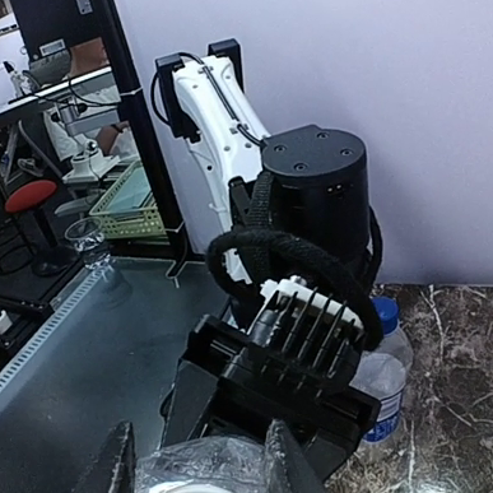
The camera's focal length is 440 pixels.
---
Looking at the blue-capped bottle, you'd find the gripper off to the left in this shot.
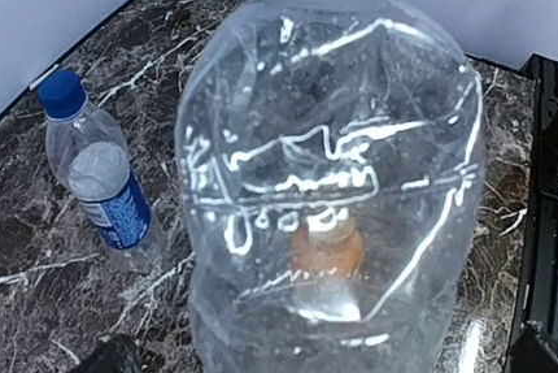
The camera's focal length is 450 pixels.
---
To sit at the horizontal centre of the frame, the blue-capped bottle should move right.
